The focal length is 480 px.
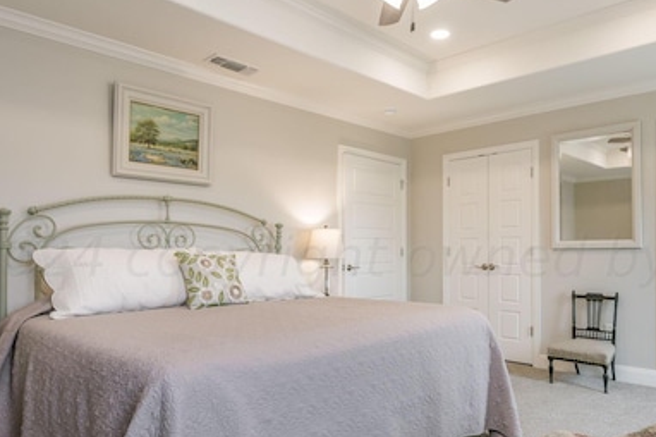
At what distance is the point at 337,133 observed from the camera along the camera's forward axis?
4922 millimetres

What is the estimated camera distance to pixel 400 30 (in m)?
3.86

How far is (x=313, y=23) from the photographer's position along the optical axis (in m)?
3.62

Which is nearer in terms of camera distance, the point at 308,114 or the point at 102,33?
the point at 102,33

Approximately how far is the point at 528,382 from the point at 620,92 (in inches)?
104

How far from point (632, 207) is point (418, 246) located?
2.27 metres

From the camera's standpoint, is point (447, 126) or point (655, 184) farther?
point (447, 126)

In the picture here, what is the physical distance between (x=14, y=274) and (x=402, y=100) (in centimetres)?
337

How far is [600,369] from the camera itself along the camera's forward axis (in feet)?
13.4

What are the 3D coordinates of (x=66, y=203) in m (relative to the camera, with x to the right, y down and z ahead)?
(-1.65, -0.08, 3.15)

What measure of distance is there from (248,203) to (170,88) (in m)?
1.05

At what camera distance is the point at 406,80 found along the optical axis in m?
4.33

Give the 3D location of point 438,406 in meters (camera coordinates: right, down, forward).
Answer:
(0.54, 0.91, 2.20)

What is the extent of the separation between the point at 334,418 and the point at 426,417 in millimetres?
619

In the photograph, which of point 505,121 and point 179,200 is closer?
point 179,200

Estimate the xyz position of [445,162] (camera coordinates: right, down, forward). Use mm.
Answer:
(1330, -612, 5338)

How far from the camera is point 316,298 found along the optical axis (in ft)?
11.5

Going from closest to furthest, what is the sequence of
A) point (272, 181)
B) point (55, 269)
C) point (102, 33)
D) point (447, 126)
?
point (55, 269), point (102, 33), point (272, 181), point (447, 126)

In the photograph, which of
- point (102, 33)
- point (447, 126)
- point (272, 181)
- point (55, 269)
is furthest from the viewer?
point (447, 126)

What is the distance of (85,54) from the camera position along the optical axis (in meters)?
3.35

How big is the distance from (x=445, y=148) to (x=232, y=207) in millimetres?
2606

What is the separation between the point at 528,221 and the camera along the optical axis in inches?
181

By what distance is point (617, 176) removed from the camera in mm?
4121
